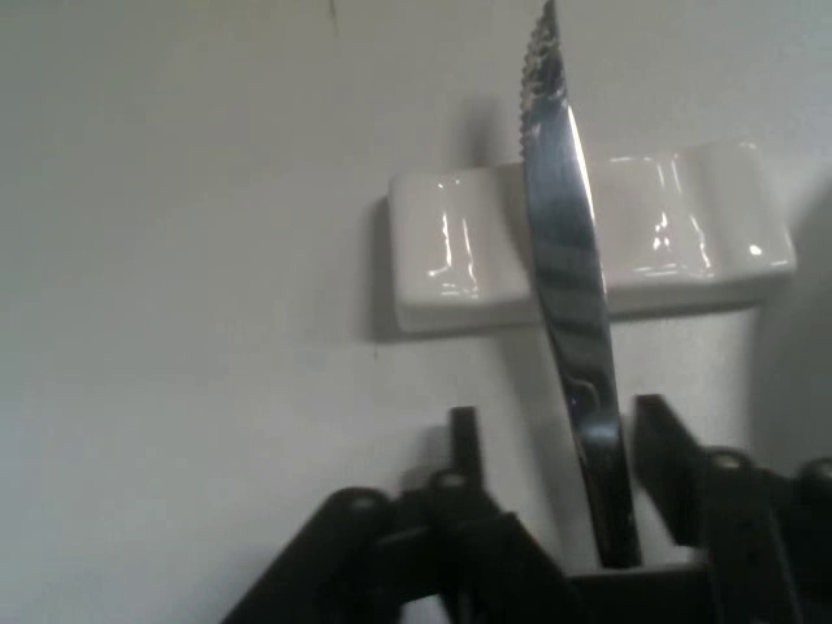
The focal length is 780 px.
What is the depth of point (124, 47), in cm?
24.5
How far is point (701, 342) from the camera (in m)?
0.216
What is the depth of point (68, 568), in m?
0.203
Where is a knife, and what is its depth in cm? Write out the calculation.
Pixel: (559, 198)
Edges: (537, 290), (602, 281)
Span in pixels = sqrt((602 - 537)**2 + (290 - 281)**2) = 66 px
Physical span ~ 1.6 cm
Distance from the camera = focal length * physical span / span in pixels = 780 * 1.6 / 66 = 18.9 cm
